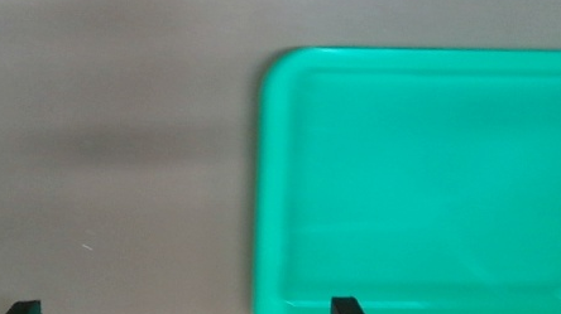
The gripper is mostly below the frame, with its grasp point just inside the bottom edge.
(1) Fingertips to the green tray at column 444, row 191: how far? Use metres. Just the number.
Solution: 0.320
